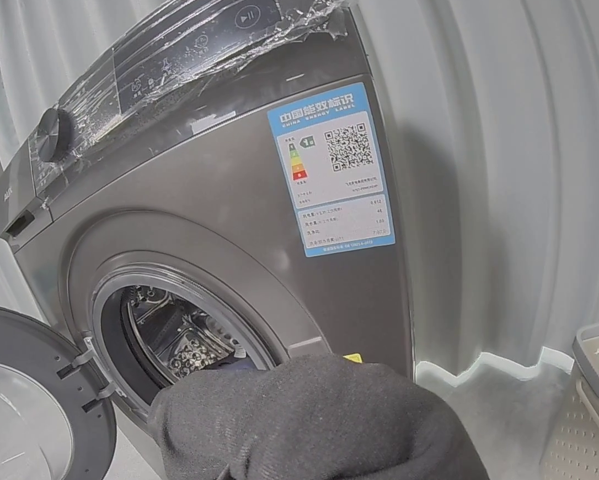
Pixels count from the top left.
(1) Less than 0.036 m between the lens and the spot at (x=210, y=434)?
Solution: No.
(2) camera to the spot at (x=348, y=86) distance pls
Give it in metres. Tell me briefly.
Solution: The depth of the spot at (x=348, y=86) is 0.184 m.
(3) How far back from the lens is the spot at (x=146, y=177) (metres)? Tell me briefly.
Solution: The camera sees the spot at (x=146, y=177) at a depth of 0.241 m.
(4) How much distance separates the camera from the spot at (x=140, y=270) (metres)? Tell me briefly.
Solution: Along the camera's viewing axis, the spot at (x=140, y=270) is 0.290 m out.
